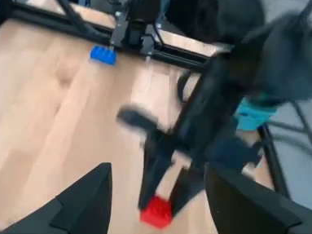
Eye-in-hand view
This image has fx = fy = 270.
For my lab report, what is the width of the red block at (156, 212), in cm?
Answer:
Around 3.4 cm, I'd say.
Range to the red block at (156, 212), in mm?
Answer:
Around 303 mm.
